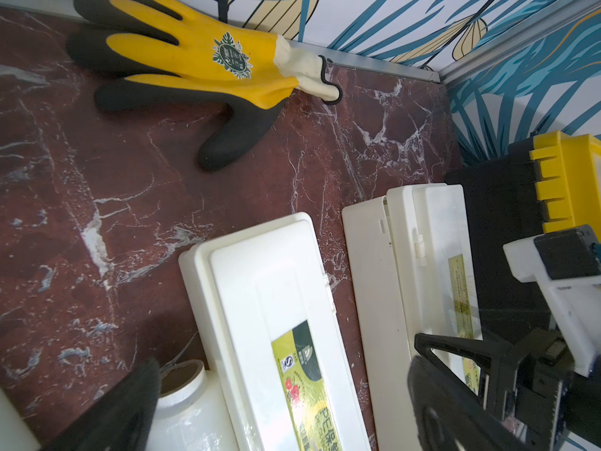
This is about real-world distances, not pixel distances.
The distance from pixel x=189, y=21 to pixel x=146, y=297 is 22.6 cm.
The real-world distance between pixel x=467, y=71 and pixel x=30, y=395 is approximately 78.0 cm.
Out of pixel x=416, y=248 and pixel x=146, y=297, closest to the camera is pixel x=146, y=297.
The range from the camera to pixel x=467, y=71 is 56.2 cm.
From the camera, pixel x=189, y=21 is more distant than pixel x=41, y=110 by 5.6 cm.
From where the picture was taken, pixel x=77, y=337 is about 16.2 cm away.
